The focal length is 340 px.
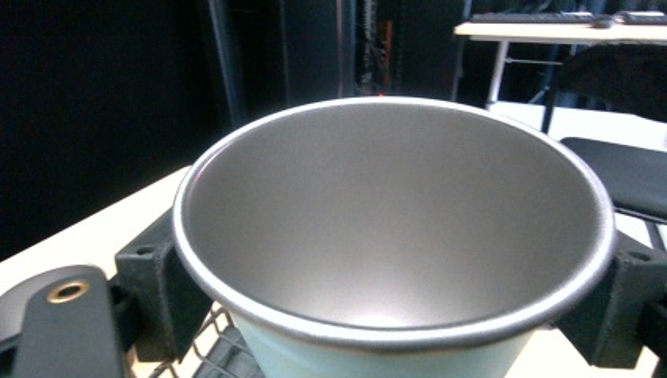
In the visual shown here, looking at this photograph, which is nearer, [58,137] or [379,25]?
[58,137]

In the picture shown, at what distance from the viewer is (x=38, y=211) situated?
1.01 m

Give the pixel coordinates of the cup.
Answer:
[394,227]

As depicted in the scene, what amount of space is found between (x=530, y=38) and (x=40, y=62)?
5.127 feet

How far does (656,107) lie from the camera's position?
0.69m

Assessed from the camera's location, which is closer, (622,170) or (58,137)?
(622,170)

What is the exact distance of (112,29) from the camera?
3.506ft

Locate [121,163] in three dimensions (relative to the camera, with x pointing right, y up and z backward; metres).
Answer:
(-0.743, 0.090, -1.197)

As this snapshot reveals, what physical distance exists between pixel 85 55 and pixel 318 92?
0.77 metres

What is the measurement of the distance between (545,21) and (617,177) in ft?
2.56

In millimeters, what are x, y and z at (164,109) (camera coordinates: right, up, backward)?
(-636, 299, -1286)

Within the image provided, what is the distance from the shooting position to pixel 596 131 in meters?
1.39

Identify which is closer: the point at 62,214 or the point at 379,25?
the point at 62,214

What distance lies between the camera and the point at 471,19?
1.47m

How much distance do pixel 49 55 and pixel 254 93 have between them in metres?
0.69

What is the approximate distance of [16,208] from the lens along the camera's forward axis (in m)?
0.96

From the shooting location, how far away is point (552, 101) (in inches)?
32.69

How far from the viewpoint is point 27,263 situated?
395mm
